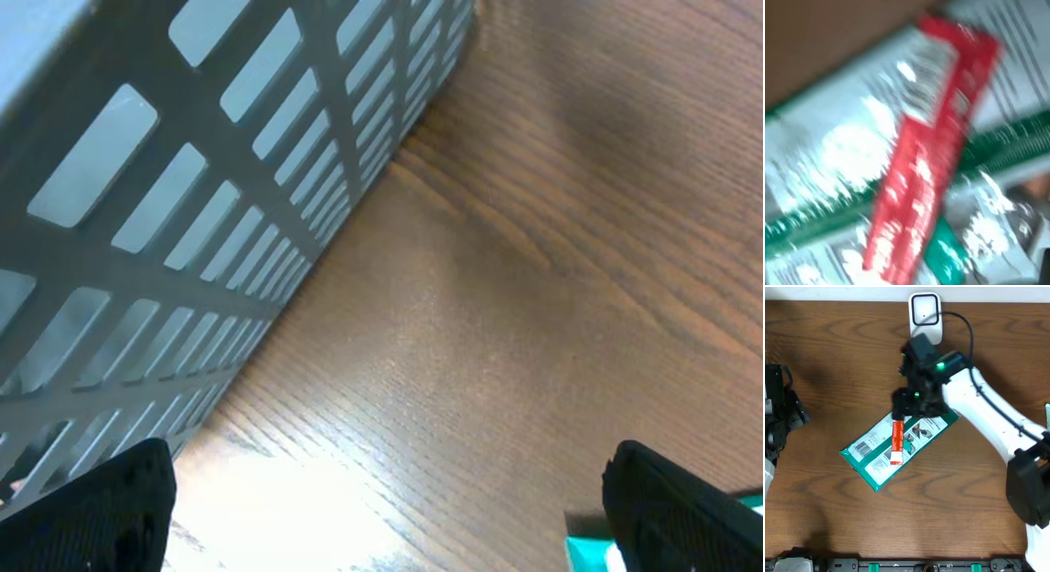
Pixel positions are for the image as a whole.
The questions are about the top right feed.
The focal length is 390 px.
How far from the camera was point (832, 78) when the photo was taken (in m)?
0.19

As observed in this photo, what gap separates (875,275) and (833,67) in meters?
0.11

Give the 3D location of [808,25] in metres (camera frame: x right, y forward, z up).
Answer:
(-0.047, 0.184, 0.055)

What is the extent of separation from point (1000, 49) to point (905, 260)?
0.11m

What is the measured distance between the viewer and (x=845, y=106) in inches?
7.43

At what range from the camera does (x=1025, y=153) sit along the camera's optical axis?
16.6 centimetres

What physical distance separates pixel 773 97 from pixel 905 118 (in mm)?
75

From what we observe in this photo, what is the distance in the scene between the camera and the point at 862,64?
18.0 cm

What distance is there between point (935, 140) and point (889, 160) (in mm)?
25

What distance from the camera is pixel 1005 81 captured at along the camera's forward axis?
0.534 feet

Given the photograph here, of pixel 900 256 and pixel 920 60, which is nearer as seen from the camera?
pixel 920 60

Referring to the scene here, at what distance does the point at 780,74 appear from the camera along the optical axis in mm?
198

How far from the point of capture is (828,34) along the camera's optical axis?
18.2cm

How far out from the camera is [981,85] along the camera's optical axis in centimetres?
16.4

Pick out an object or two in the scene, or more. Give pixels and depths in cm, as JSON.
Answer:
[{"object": "red strip", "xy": [921, 170], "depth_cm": 18.0}]

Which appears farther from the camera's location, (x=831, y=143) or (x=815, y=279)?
(x=815, y=279)

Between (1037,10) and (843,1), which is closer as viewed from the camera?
(1037,10)

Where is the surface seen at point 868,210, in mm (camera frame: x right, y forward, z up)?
(-20, 196, -34)
